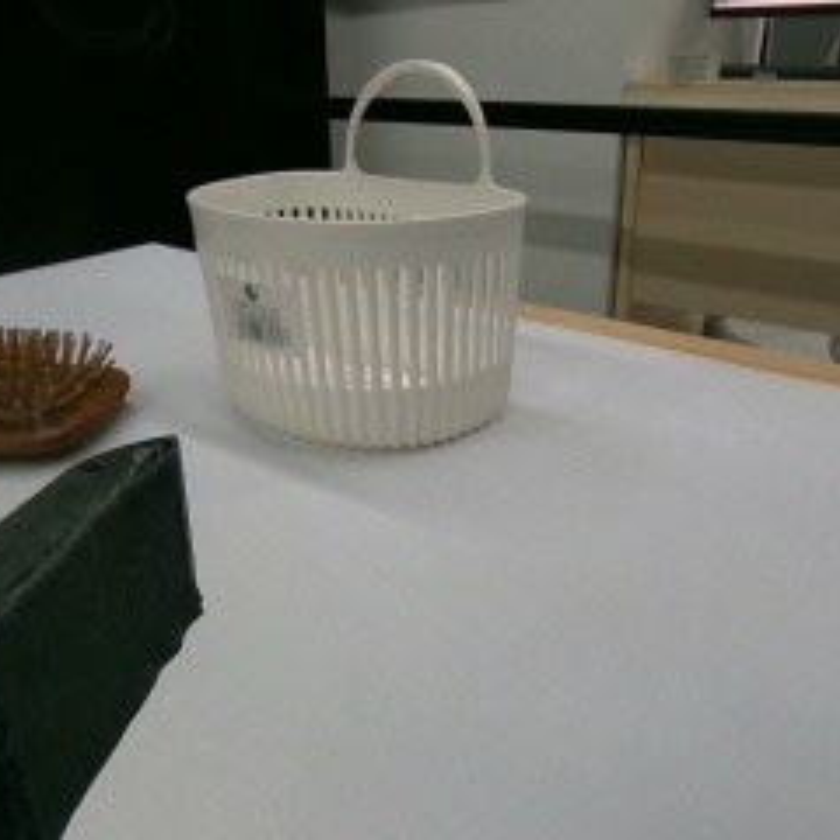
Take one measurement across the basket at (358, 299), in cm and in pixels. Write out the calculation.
Real size ~ 14.0 cm
Opposite edges: (208, 293), (524, 231)
Size in pixels = sqrt((524 - 208)**2 + (293 - 231)**2) = 322 px
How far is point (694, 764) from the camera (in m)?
0.184
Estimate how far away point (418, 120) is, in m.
1.321
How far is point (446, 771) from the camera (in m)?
0.183
